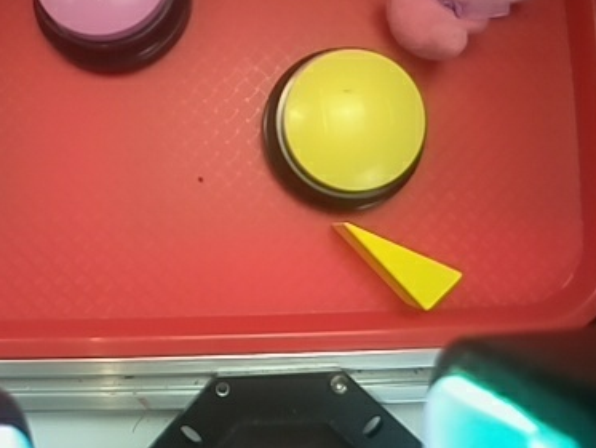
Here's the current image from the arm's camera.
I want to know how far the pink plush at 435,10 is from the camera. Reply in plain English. That's 0.283 m.
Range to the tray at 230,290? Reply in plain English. About 0.283 m from the camera.
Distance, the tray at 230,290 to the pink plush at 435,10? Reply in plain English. My estimate is 0.183 m.
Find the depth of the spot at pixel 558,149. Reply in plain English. Somewhere near 0.317 m.
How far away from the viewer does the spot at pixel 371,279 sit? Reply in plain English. Around 0.294 m.
